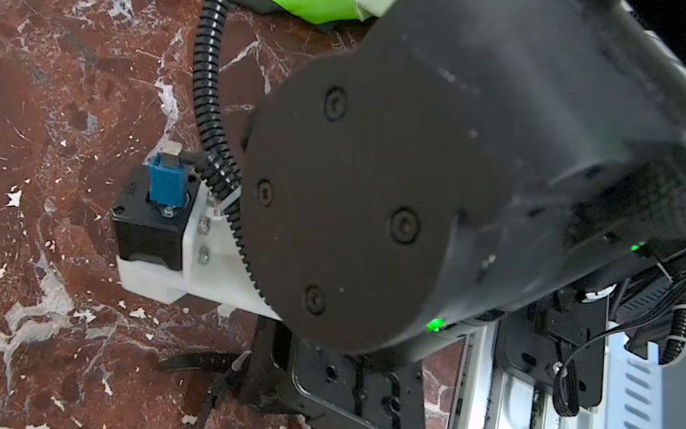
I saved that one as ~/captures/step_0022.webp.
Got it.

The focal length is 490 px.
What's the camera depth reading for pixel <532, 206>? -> 8.8 centimeters
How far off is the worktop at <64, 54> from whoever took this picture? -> 35.0 centimeters
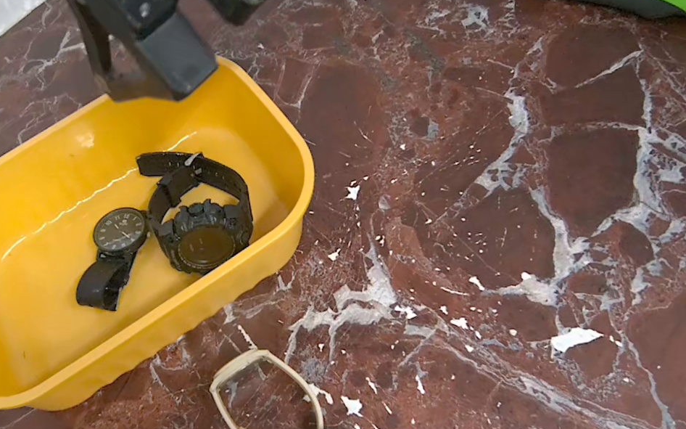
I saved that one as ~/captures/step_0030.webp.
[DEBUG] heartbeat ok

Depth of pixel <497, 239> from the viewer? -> 35.0 centimeters
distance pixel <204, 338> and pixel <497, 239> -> 20.2 centimeters
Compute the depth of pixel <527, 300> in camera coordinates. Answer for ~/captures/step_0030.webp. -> 33.0 centimeters
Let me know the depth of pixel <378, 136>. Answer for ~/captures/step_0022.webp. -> 9.4 centimeters
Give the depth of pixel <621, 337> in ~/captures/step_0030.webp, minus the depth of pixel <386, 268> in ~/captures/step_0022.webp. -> 22.5 centimeters
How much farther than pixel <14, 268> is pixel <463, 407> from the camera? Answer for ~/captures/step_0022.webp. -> 6.6 centimeters
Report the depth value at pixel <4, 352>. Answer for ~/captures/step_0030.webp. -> 28.7 centimeters
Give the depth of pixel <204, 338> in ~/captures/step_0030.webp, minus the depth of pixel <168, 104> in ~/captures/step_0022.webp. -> -5.5 centimeters
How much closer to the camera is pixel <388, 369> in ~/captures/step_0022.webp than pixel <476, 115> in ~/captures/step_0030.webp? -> 19.8 centimeters
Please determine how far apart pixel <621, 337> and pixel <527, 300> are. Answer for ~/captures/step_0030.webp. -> 5.0 centimeters
